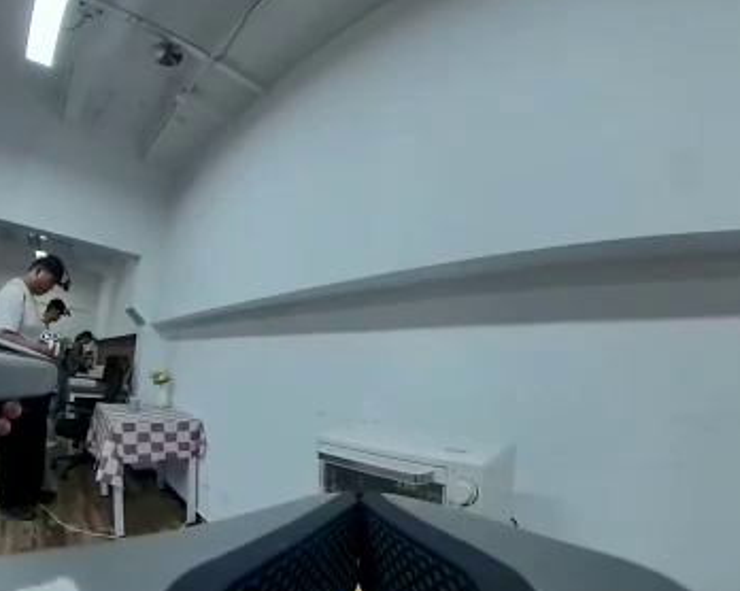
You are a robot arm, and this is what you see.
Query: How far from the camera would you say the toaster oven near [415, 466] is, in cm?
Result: 56 cm.
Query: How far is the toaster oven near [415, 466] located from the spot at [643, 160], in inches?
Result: 34 in.
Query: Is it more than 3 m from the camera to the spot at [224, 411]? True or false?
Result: False.
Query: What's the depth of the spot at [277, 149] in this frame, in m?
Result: 1.72 m.
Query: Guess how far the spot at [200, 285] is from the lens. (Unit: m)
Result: 1.99 m.
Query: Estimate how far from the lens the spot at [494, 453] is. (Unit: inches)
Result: 22 in.
